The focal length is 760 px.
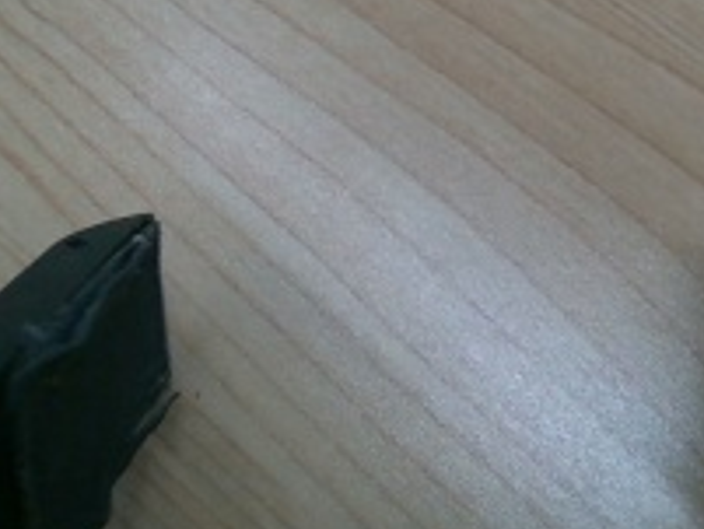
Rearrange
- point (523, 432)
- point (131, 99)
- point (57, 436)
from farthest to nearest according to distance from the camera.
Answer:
1. point (131, 99)
2. point (523, 432)
3. point (57, 436)

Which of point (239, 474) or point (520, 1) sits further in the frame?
point (520, 1)

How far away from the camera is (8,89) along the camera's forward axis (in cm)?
12.4

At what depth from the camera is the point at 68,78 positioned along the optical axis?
0.406 feet

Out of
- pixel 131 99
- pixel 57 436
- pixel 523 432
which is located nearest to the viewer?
pixel 57 436

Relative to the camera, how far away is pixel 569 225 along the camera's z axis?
0.109 meters

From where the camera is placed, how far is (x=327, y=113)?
118 millimetres

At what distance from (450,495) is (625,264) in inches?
1.58

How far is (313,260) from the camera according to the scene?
11.0 cm

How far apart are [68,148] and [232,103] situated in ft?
0.086

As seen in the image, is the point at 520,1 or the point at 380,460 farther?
the point at 520,1

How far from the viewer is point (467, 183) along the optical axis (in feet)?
0.368

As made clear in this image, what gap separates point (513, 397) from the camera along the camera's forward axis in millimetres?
102

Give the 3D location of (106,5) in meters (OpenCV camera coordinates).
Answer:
(-0.041, -0.044, 0.128)

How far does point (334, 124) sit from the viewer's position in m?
0.117

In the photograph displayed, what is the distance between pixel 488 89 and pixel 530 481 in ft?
0.192

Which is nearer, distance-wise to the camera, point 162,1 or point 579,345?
point 579,345

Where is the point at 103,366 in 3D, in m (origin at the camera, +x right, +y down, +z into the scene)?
(-0.024, 0.010, 0.077)

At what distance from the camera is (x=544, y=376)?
0.102m

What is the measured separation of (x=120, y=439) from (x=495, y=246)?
56 millimetres

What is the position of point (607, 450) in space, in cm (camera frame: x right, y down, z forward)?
(3.3, 2.4, 9.9)
